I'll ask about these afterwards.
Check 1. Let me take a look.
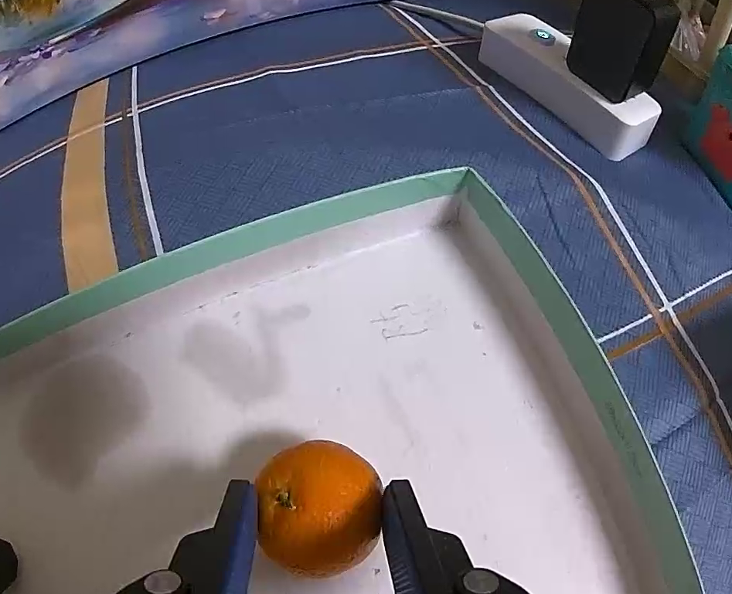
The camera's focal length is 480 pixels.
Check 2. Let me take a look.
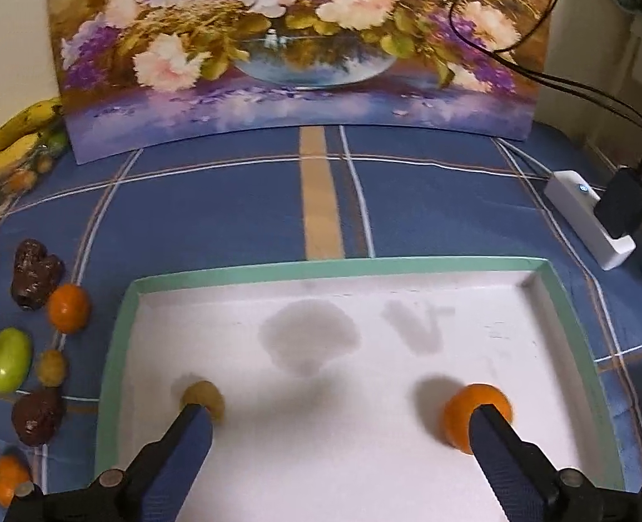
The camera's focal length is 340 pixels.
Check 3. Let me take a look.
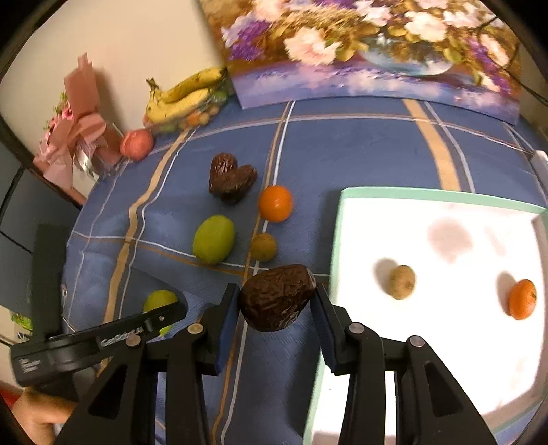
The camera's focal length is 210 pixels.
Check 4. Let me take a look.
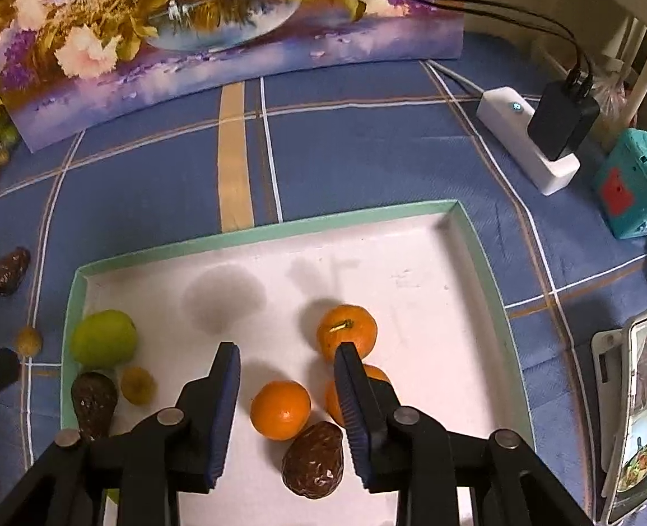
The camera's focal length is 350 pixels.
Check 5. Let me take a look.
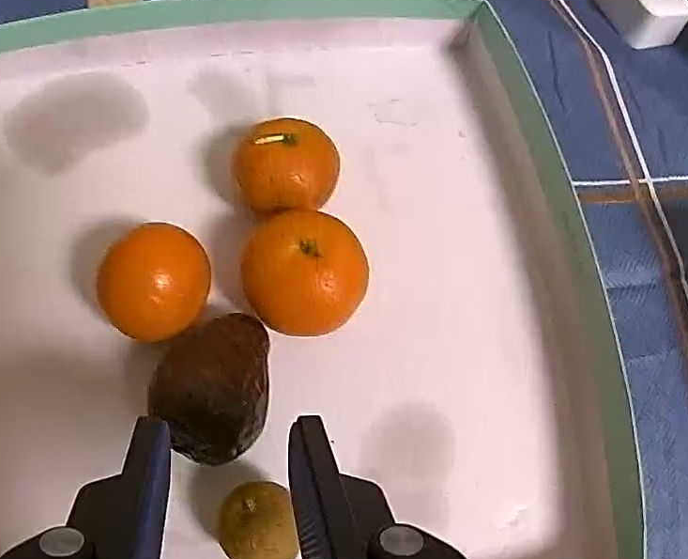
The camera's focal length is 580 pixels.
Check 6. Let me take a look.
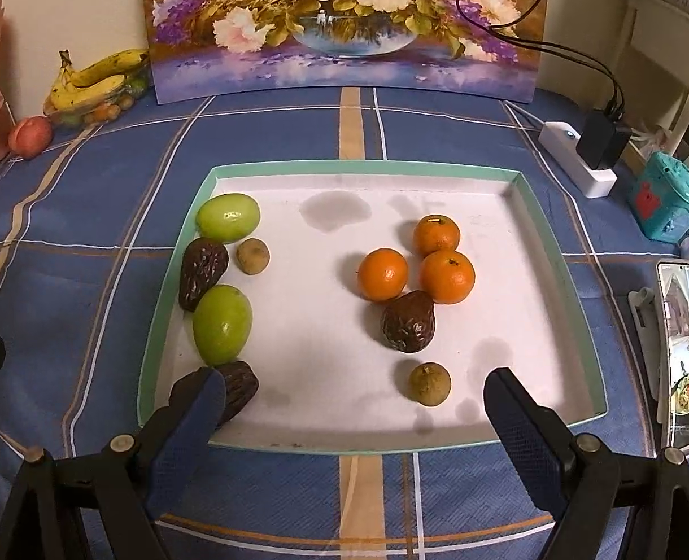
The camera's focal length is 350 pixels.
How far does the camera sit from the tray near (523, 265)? approximately 261 mm
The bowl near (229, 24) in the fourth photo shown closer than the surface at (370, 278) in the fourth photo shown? no
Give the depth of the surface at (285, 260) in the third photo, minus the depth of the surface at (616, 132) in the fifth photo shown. -53 mm
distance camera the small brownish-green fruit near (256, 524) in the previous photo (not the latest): approximately 144 mm
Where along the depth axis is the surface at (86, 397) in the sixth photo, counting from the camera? approximately 195 mm
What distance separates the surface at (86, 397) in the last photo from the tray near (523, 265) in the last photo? approximately 363 mm
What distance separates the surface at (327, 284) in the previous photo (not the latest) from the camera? approximately 162 mm
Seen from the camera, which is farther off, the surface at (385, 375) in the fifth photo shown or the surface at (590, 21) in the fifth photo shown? the surface at (590, 21) in the fifth photo shown
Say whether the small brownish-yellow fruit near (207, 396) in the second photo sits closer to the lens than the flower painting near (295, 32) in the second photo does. yes
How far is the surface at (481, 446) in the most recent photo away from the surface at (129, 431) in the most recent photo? approximately 230 mm
